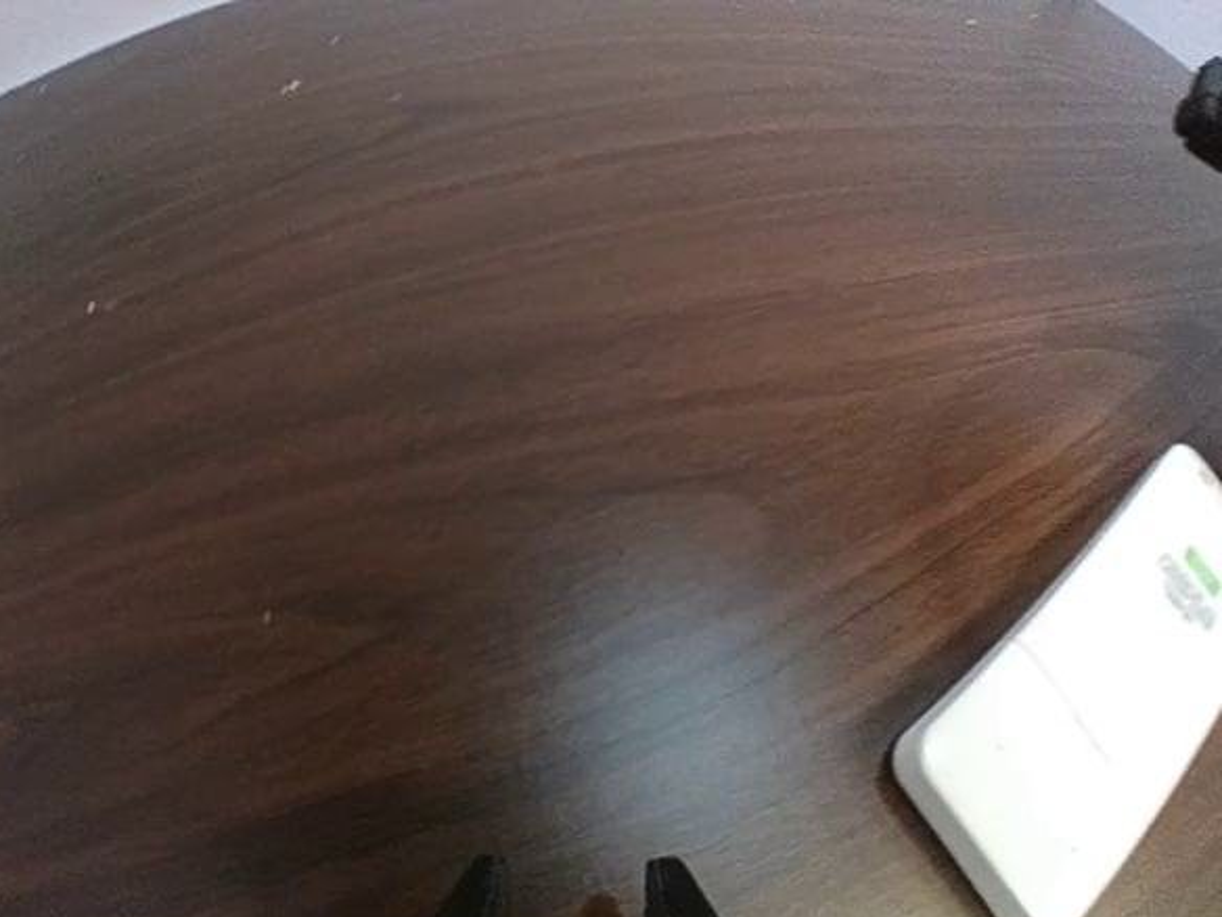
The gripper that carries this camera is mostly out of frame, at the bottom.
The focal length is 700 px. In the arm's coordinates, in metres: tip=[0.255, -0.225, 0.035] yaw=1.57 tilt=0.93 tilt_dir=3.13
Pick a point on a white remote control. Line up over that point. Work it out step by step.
White remote control: pixel (1043, 765)
Going straight down, the gripper lands at: (574, 886)
Error right in the image ≈ 0.092 m
Error up in the image ≈ 0.014 m
Image right, in the arm's axes = (cos(yaw), sin(yaw)) = (cos(1.57), sin(1.57)) = (0.001, 1.000)
Image up, in the arm's axes = (-sin(yaw), cos(yaw)) = (-1.000, 0.001)
Move = error right × image right + error up × image up = 0.092 × (0.001, 1.000) + 0.014 × (-1.000, 0.001) = (-0.014, 0.092) m
Goal = tip + move = (0.255, -0.225) + (-0.014, 0.092) = (0.241, -0.133) m
Length of the move = √((-0.014)² + 0.092²) = 0.093 m
Lined up to begin with (within 0.02 m)? 0.093 ≥ 0.02, so no
